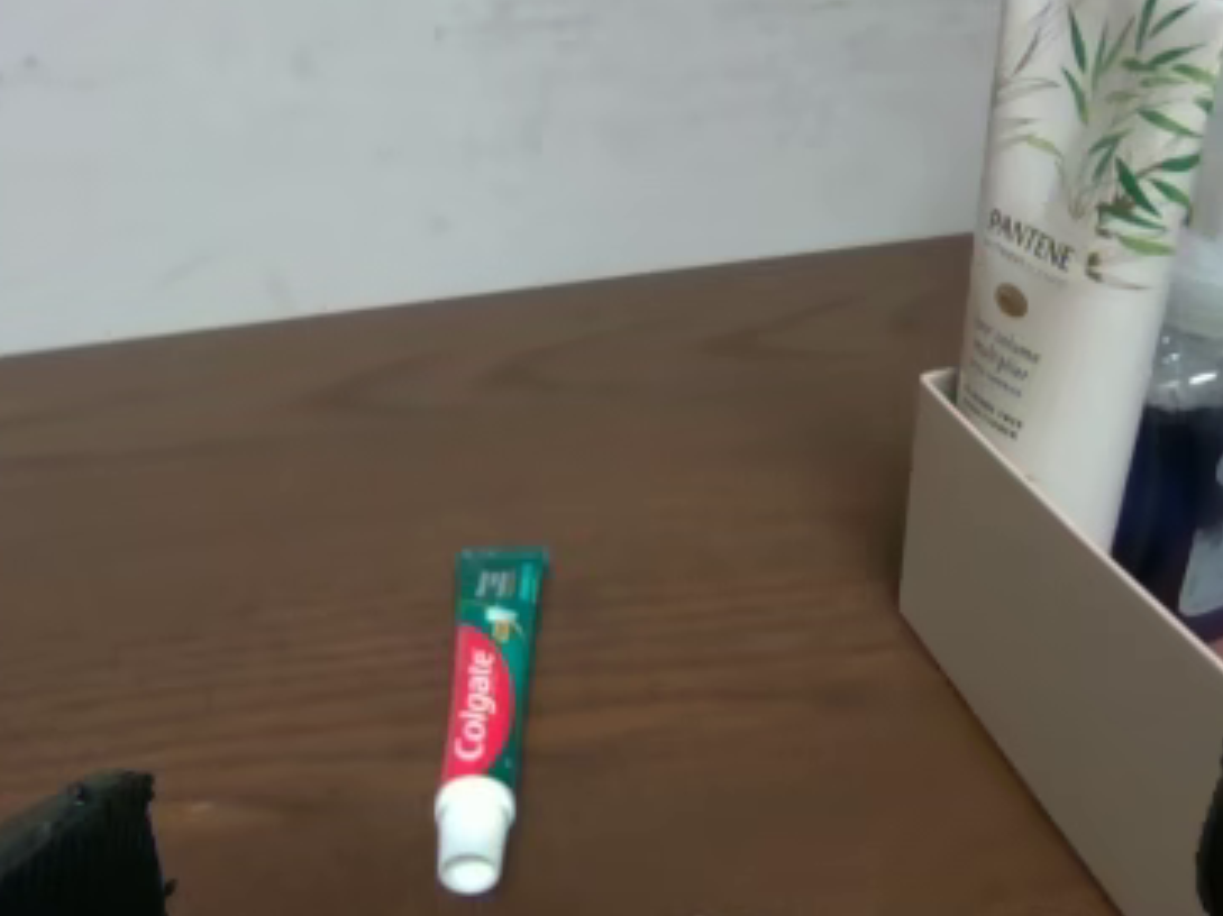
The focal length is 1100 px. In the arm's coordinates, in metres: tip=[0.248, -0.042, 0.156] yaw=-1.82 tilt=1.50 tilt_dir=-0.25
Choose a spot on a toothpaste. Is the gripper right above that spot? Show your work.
Toothpaste: at (486, 715)
Going straight down, the gripper lands: below the image
Offset right in the image ≈ -0.051 m
Offset up in the image ≈ 0.163 m
Image right, in the arm's axes = (cos(yaw), sin(yaw)) = (cos(-1.82), sin(-1.82)) = (-0.247, -0.969)
Image up, in the arm's axes = (-sin(yaw), cos(yaw)) = (0.969, -0.247)
Move = offset right × image right + offset up × image up = -0.051 × (-0.247, -0.969) + 0.163 × (0.969, -0.247) = (0.171, 0.009) m
New position = tip + move = (0.248, -0.042) + (0.171, 0.009) = (0.419, -0.033) m
Length of the move = √(0.171² + 0.009²) = 0.171 m
Lined up (within 0.02 m)? 0.171 ≥ 0.02, so no
